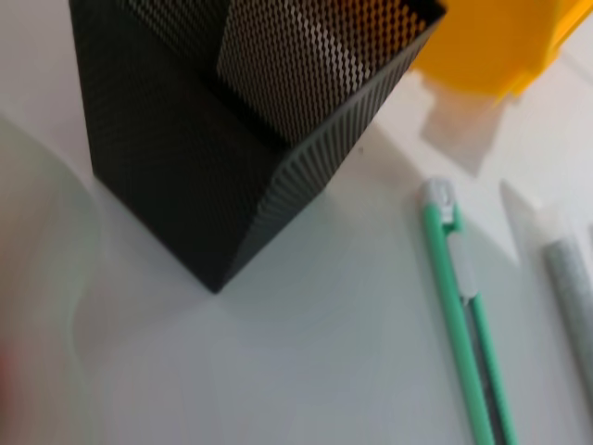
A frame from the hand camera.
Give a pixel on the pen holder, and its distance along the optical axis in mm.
(213, 139), 141 mm
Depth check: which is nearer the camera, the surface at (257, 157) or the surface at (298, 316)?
the surface at (257, 157)
